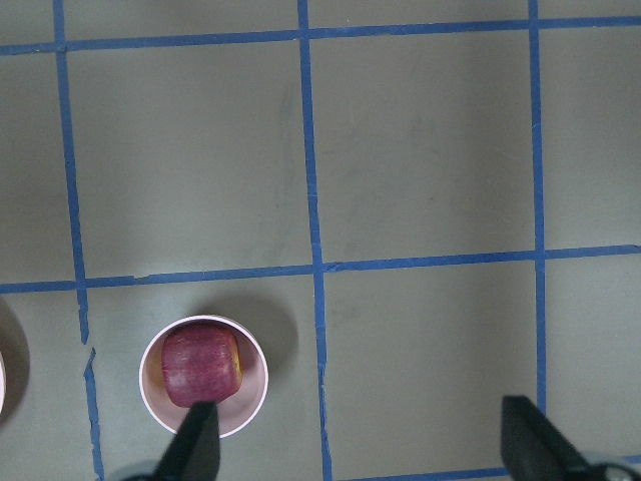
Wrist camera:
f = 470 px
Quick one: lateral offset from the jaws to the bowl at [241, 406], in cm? 9.8 cm left, approximately.
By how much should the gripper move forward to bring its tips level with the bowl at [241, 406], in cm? Roughly 30.3 cm.
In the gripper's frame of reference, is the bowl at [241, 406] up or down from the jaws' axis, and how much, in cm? Shift 14.3 cm down.
